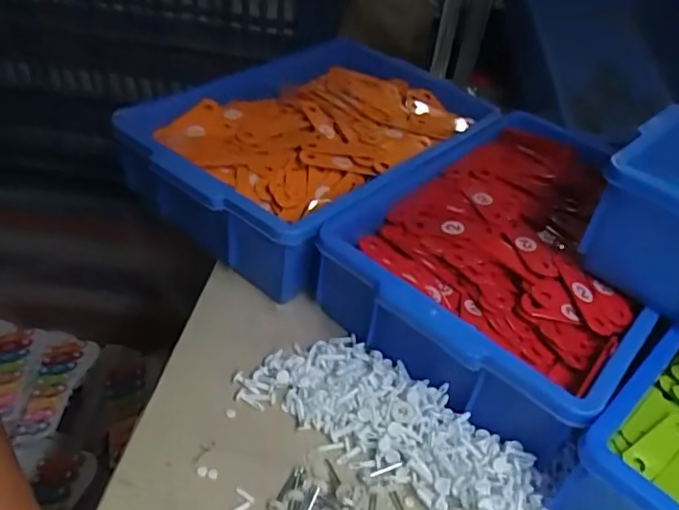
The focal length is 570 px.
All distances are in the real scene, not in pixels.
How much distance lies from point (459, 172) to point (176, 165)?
0.264 metres

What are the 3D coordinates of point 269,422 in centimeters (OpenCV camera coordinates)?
(-5.3, 12.7, 43.2)

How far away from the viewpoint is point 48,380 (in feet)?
3.649

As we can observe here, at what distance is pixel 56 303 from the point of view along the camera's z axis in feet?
3.813

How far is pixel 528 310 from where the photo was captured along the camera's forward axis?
439 millimetres

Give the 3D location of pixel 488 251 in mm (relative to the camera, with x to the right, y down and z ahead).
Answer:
(127, -3, 483)

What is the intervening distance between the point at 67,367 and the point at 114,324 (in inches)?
4.76

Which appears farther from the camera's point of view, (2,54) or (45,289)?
(45,289)

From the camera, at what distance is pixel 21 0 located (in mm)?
942

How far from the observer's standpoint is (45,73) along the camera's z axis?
1006 mm

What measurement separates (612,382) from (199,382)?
0.299 meters

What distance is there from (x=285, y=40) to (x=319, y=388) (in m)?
0.638

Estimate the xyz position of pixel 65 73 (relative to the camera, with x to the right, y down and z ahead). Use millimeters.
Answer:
(-480, -318, 996)

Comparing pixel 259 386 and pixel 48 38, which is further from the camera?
pixel 48 38

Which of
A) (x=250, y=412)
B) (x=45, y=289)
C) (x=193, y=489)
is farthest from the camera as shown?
(x=45, y=289)

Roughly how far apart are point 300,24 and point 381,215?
493 mm

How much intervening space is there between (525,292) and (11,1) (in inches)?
37.97

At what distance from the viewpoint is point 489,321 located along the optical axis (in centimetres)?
44.1

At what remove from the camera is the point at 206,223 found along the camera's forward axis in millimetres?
512

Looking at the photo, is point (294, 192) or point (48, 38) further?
point (48, 38)

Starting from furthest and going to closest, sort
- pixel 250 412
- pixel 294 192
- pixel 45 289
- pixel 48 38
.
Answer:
pixel 45 289 → pixel 48 38 → pixel 294 192 → pixel 250 412

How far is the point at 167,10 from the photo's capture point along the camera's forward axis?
89.8 cm

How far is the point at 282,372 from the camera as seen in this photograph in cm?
44.8
